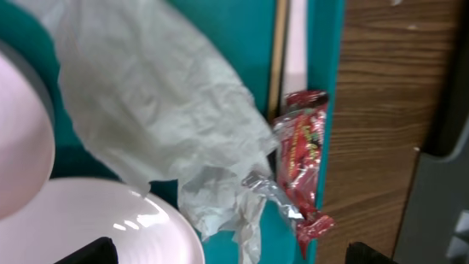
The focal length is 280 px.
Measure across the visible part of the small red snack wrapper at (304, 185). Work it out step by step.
Actual span ≈ 13.1 cm
Opposite edges: (300, 92), (307, 246)
Span in pixels = sqrt((307 - 300)^2 + (246 - 92)^2) = 154 px
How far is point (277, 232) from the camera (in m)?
0.274
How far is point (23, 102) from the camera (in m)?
0.175
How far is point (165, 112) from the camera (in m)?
0.149
